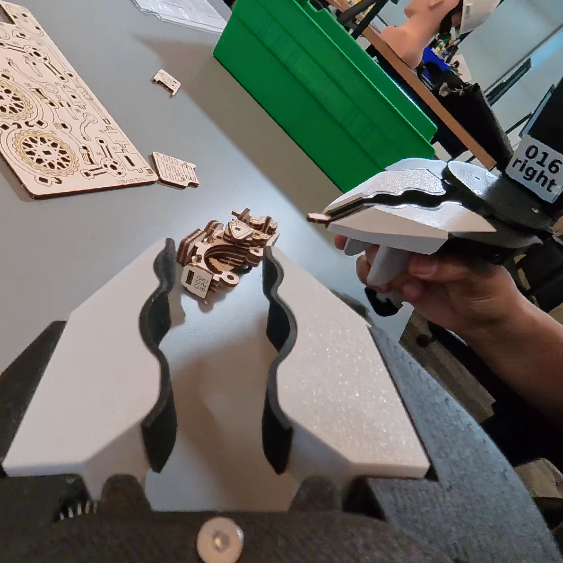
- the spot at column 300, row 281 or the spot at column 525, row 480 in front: the spot at column 300, row 281
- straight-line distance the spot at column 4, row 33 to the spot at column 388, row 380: 30.1cm
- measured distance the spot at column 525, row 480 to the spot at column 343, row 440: 49.1cm
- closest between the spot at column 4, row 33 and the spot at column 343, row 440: the spot at column 343, row 440
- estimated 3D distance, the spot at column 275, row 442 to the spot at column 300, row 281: 4.9cm
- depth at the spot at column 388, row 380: 8.3cm
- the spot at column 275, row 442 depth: 7.7cm
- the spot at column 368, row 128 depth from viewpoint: 43.8cm
